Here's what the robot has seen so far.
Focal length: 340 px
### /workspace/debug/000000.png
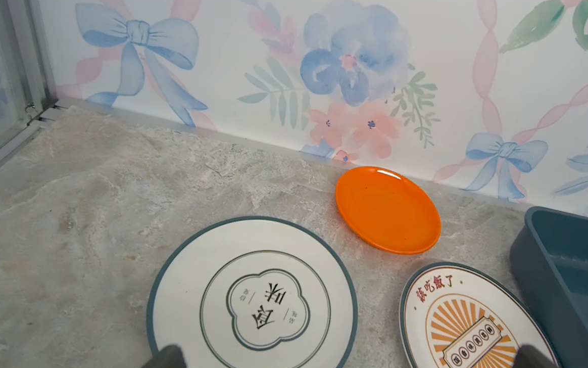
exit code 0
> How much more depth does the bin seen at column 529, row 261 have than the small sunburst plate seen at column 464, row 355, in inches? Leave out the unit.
2.1
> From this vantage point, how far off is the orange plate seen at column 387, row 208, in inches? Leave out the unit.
18.0
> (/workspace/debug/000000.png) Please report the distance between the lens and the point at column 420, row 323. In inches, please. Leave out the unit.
13.5
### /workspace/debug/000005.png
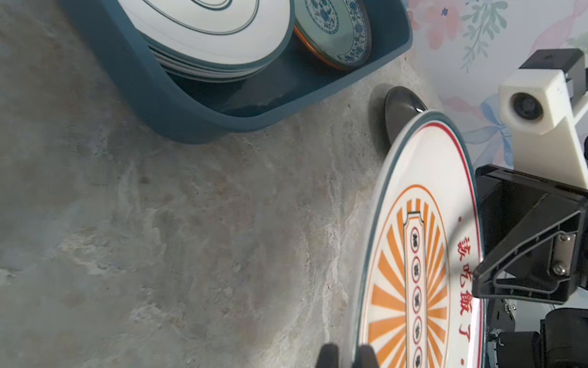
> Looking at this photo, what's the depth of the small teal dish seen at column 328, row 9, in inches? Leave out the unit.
15.5
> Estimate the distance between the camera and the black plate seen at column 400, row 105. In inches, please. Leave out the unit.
17.5
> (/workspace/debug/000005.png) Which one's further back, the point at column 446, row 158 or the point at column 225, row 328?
point at column 225, row 328
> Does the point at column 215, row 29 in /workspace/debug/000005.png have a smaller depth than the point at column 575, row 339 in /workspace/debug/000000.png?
yes
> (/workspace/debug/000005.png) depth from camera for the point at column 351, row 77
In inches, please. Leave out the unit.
11.2
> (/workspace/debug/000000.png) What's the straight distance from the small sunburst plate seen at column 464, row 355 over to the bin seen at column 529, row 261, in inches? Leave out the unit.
5.8
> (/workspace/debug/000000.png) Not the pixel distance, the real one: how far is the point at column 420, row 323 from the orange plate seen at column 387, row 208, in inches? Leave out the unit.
6.1
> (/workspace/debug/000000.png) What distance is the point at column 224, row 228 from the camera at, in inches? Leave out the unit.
15.3
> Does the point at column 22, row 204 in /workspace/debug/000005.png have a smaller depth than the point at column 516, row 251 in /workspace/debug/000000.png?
yes
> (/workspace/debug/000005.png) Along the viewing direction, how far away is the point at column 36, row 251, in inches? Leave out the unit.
7.9
